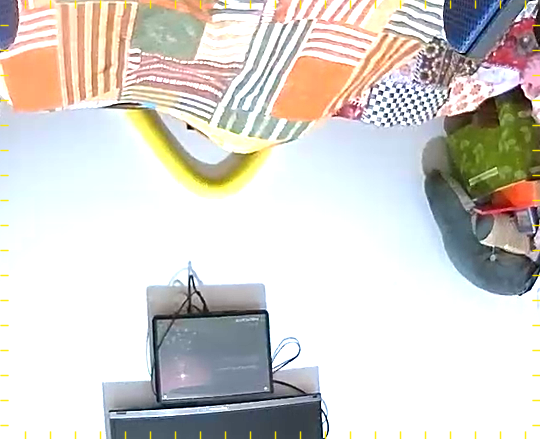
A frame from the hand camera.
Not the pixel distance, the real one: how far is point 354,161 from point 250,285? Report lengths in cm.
63 cm.
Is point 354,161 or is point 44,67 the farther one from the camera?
Point 354,161.
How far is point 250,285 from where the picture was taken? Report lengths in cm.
179 cm.
